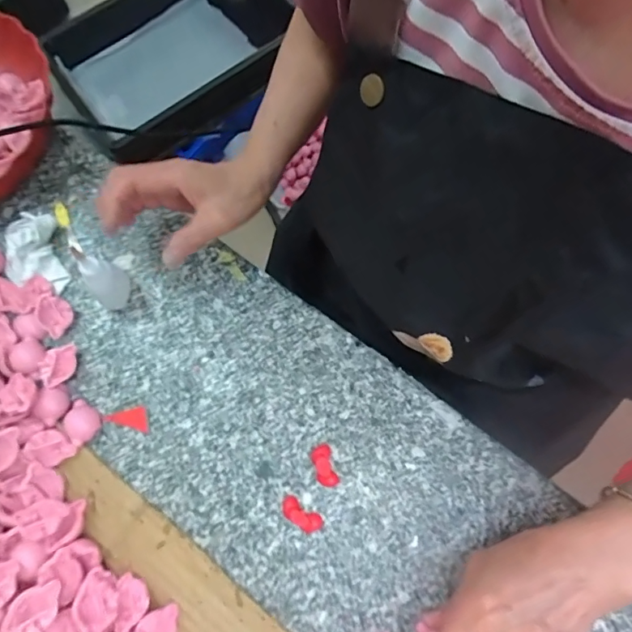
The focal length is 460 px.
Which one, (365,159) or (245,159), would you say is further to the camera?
(245,159)

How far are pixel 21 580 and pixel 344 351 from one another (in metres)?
0.292

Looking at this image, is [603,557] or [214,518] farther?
[214,518]

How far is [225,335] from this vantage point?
1.305ft

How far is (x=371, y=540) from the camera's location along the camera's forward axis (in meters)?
0.346

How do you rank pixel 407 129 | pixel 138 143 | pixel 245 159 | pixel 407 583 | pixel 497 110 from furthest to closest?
pixel 138 143, pixel 245 159, pixel 407 583, pixel 407 129, pixel 497 110

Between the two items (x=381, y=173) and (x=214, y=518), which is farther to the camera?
(x=214, y=518)

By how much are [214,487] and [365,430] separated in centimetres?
13.0

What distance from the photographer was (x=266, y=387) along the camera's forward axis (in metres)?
0.383

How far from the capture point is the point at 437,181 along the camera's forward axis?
25.8cm

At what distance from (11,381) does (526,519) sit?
0.421m

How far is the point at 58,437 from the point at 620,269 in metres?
0.391

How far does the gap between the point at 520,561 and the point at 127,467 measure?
29.5cm

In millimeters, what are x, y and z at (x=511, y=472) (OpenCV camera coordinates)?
(153, 123, 362)

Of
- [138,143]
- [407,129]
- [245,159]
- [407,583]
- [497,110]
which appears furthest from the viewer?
[138,143]

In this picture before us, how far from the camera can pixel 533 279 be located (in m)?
0.251

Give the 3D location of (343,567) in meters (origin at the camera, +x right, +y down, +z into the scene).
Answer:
(0.021, 0.189, 0.341)

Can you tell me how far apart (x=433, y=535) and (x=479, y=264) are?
0.696 ft

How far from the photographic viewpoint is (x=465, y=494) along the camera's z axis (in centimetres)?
35.7

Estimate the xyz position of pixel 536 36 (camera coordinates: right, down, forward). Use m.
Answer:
(0.092, -0.116, 0.196)

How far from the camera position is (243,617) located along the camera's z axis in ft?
1.069

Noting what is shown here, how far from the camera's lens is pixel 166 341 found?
0.397m

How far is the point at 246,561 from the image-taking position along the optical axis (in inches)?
13.45
